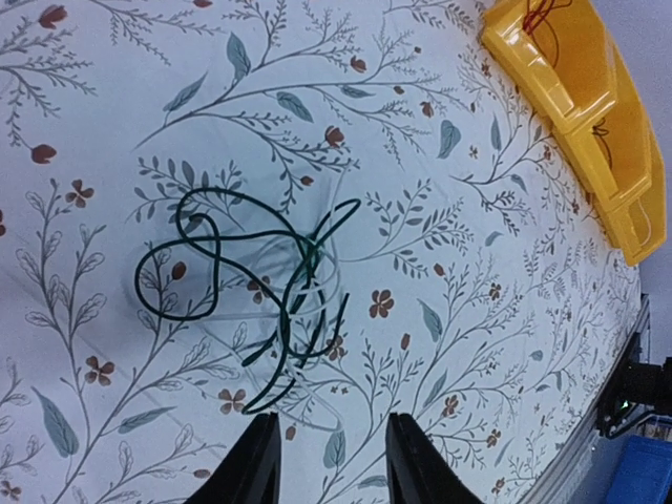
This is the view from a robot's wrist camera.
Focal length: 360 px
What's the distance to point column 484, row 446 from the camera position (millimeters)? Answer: 236
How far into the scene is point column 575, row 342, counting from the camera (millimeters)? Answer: 316
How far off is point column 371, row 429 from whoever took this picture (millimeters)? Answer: 186
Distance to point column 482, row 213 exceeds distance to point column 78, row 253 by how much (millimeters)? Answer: 116
